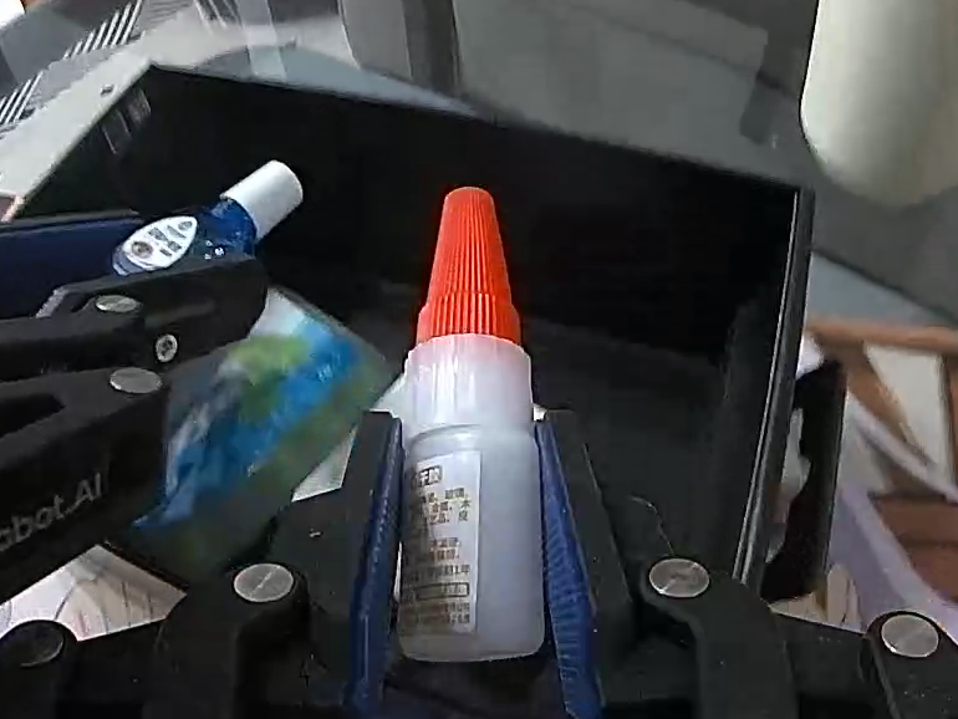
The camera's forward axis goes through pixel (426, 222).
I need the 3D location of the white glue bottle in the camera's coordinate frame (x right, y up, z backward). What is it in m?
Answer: 0.001, -0.050, -0.102
